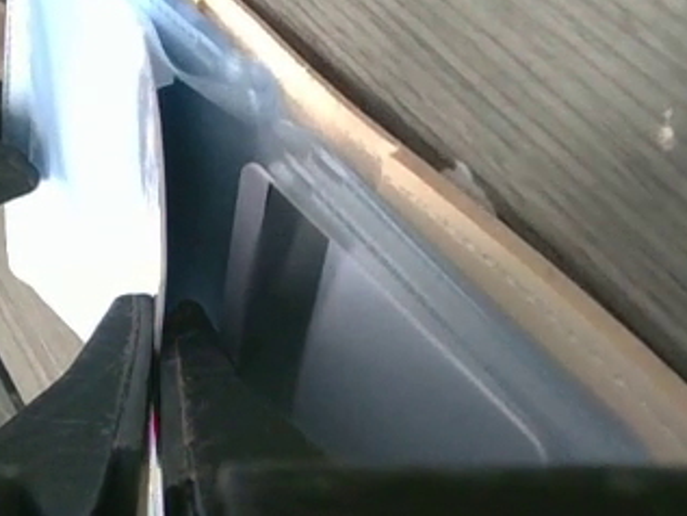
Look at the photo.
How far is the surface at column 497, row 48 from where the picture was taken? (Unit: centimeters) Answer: approx. 10.0 centimeters
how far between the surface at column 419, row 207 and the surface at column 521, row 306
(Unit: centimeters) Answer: approx. 1.6 centimeters
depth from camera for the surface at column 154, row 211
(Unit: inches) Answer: approx. 5.7 inches
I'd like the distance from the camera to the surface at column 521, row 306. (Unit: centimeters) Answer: approx. 10.3 centimeters
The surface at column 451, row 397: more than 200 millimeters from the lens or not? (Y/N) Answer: N
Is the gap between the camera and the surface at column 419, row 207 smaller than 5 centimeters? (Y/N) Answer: N
